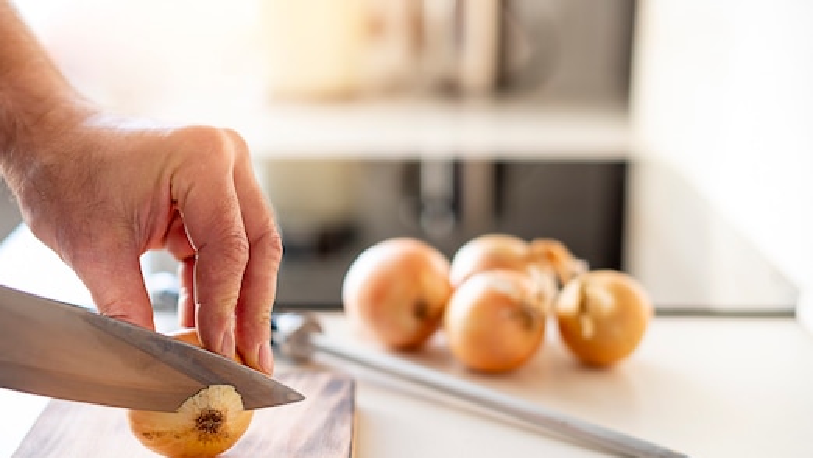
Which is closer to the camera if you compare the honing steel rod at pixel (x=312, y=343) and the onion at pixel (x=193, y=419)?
The onion is closer.
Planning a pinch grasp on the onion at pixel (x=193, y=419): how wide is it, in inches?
2.4in or so.
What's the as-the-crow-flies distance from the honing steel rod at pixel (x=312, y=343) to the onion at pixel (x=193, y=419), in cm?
Approximately 17.0cm.
